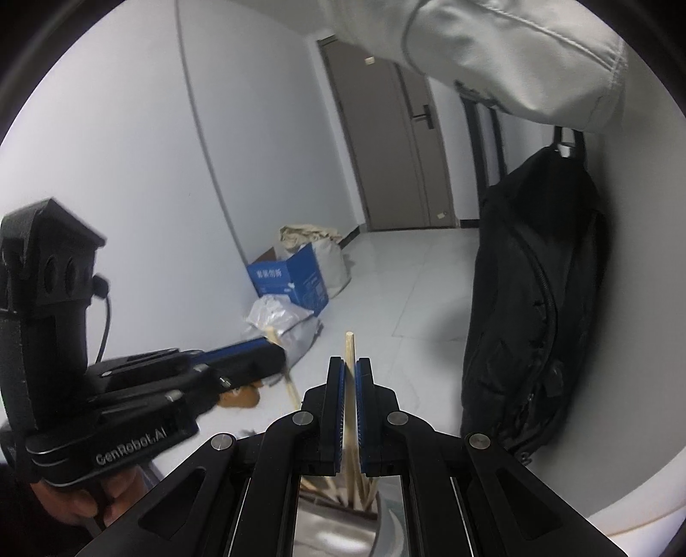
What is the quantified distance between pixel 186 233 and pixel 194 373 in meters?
1.14

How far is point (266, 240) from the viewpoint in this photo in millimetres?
1439

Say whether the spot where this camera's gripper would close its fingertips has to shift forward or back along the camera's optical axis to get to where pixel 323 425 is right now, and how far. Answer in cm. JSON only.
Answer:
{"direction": "back", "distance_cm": 5.1}

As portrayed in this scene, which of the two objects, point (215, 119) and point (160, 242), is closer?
point (160, 242)

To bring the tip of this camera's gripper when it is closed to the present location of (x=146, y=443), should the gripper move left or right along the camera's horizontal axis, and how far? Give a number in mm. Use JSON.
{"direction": "left", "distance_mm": 68}

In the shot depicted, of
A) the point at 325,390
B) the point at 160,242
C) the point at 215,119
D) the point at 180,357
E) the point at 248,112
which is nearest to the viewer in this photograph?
the point at 325,390

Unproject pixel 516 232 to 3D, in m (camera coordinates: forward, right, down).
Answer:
(0.195, 0.146, -0.056)

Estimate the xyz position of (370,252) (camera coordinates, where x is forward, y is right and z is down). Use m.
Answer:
(2.031, 0.146, -0.340)

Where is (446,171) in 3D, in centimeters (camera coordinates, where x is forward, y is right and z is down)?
(188.1, 77.0, -101.6)

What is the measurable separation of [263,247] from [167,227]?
0.59 metres

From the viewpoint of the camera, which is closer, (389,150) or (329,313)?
(329,313)

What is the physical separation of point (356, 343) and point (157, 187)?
112.5cm

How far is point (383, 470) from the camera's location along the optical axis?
0.07m

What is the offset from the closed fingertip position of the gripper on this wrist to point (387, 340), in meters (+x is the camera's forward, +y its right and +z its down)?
(1.005, 0.155, 0.155)

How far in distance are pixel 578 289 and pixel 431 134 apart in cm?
208.9

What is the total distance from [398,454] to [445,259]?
1.71 meters

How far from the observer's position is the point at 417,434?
0.07 metres

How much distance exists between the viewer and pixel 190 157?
3.052ft

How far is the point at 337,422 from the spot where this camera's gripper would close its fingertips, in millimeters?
49

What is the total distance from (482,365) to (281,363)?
218mm

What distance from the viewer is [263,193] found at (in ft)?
4.57

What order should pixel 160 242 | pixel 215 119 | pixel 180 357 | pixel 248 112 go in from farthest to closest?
pixel 248 112 → pixel 215 119 → pixel 160 242 → pixel 180 357

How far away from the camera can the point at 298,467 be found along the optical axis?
67mm

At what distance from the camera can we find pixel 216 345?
1.14 meters

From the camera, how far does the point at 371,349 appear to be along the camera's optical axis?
1111 mm

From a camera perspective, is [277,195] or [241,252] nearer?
[241,252]

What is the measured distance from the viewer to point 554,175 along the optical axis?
0.18 m
